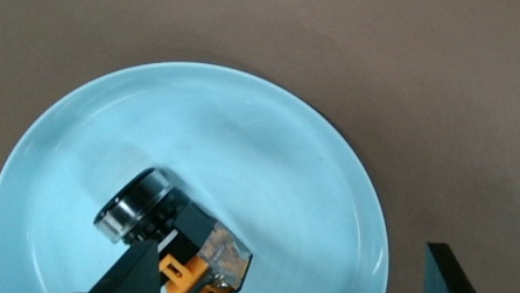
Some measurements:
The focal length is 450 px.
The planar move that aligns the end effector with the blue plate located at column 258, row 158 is 1.9 centimetres left and 2.7 centimetres up.
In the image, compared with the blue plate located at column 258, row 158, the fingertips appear lower.
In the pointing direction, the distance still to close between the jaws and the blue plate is 5.7 centimetres.
